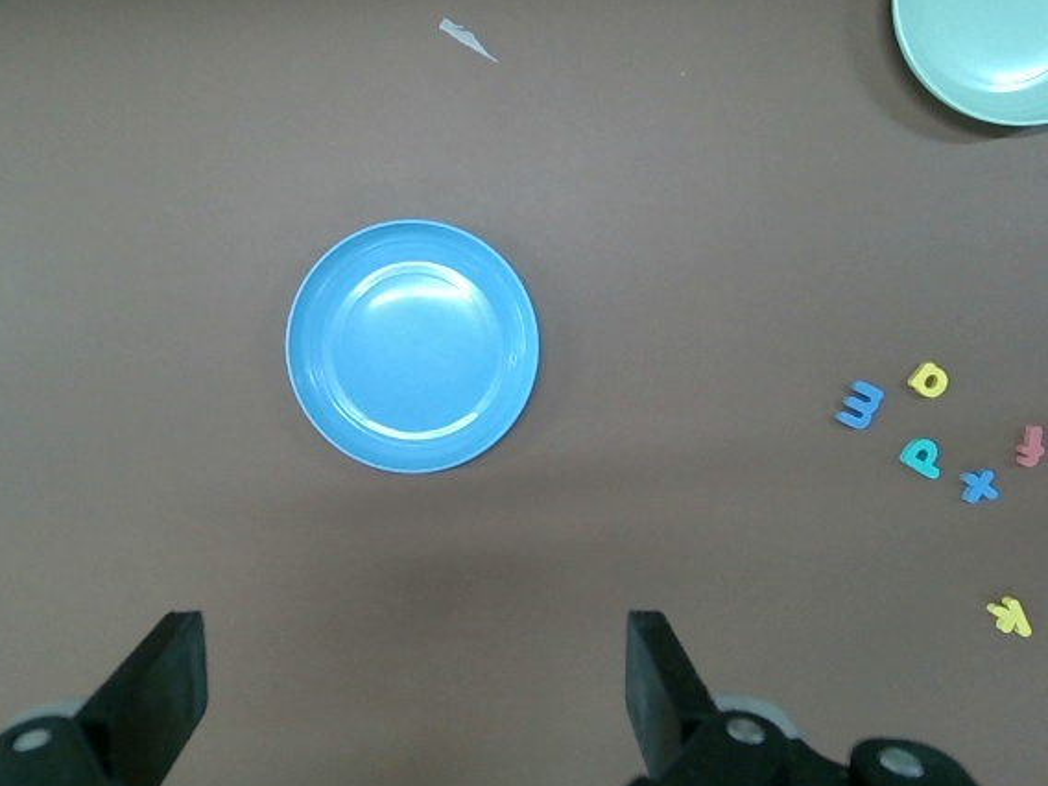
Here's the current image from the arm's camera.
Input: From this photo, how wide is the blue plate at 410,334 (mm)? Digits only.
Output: 197
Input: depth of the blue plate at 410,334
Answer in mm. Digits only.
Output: 575
